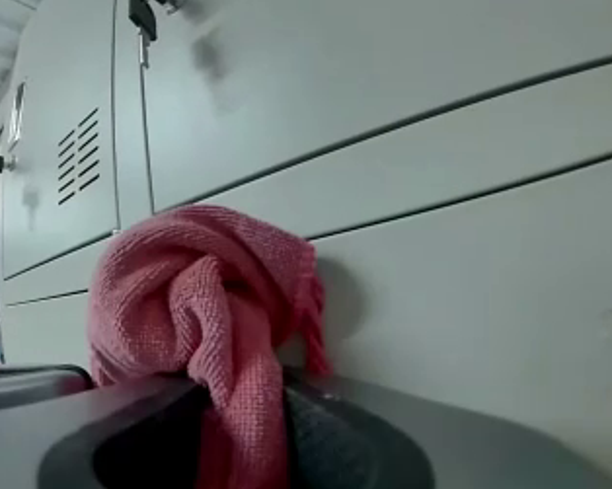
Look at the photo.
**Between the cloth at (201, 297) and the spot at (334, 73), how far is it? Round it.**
Best guess: 10 centimeters.

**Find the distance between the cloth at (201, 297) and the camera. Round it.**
9 centimeters, roughly.

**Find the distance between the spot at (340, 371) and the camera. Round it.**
Around 11 centimeters.

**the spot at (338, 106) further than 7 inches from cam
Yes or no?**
no

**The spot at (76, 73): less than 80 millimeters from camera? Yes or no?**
no

